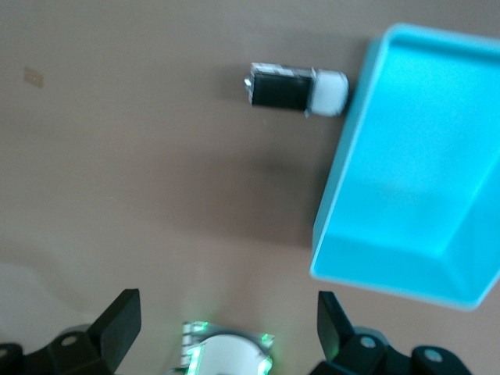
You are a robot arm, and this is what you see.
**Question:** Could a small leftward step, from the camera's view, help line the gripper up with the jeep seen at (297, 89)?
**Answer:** no

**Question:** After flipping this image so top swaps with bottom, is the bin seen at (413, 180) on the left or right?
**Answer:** right

